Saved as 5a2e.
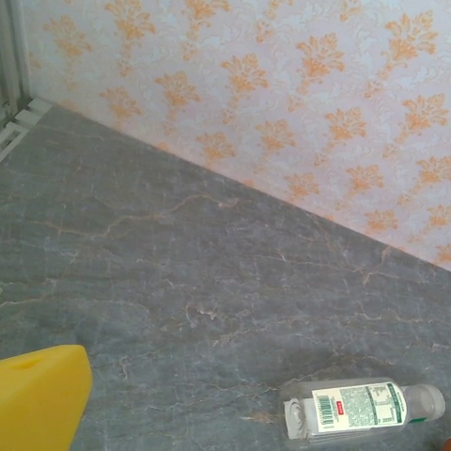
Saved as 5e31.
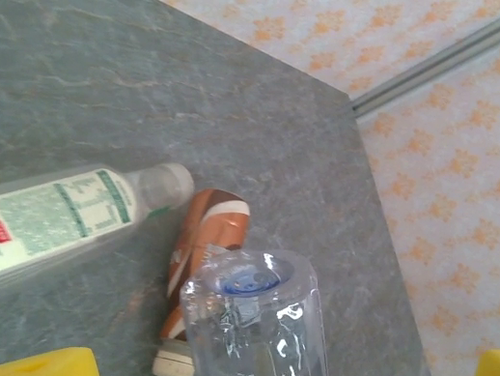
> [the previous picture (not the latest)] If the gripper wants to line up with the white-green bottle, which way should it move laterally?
right
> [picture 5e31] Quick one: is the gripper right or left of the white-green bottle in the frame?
right
